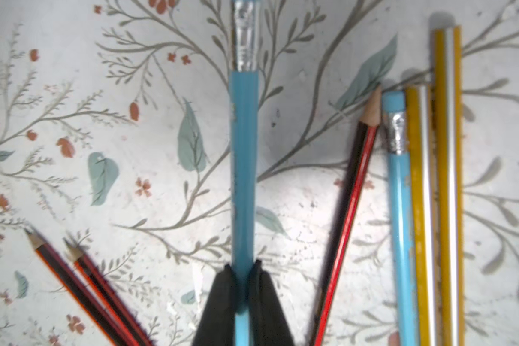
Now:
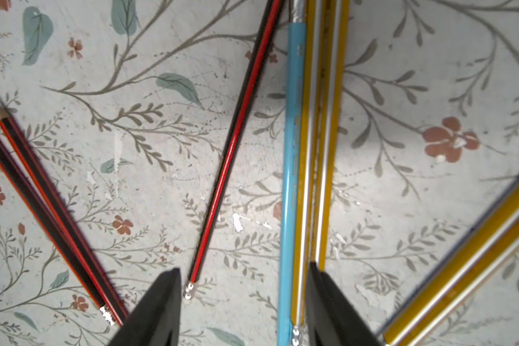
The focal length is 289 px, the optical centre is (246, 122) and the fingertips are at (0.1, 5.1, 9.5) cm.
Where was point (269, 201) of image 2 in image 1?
[381, 332]
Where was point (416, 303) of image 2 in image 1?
out of view
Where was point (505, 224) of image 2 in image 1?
out of view
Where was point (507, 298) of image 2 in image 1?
out of view
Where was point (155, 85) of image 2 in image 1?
[232, 217]
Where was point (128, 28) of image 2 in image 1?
[197, 165]
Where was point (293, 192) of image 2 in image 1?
[414, 325]
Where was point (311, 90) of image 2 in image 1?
[425, 216]
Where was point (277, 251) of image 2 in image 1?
out of view
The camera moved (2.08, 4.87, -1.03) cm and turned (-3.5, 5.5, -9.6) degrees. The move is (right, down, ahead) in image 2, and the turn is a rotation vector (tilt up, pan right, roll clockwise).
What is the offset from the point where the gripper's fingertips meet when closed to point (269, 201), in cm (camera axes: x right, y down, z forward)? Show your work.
Match in image 1: (381, 332)
Lens distortion: small
Corrected for the turn = (381, 332) rotated by (3.5, -5.5, 9.6) degrees = (312, 316)
Disparity in y = 316 - 201 = 115 px
Pixels from centre = 316 - 122 = 194 px
Depth = (focal length × move down - pixels from centre × move ahead) / disparity = (289 × 4.87 - 194 × (-1.03)) / 115 = (1407.43 - (-199.82)) / 115 = 1607.25 / 115 = 14.0 cm
Right of the camera ≈ 1.1 cm
Down from the camera ≈ 3.6 cm
From the fingertips = (right, down, depth) - fingertips = (1.1, 3.6, 14.0) - (0.1, 5.1, 9.5) = (1.0, -1.5, 4.5) cm
Is that point where the fingertips would close? no
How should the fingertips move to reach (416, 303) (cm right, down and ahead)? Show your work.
Match in image 1: out of view, so can't triangulate
Depth by eye ≈ 13.8 cm
Right of the camera ≈ 8.2 cm
Down from the camera ≈ 8.1 cm
From the fingertips = (right, down, depth) - fingertips = (8.2, 8.1, 13.8) - (0.1, 5.1, 9.5) = (8.1, 3.0, 4.3) cm
Is that point where the fingertips would close? no
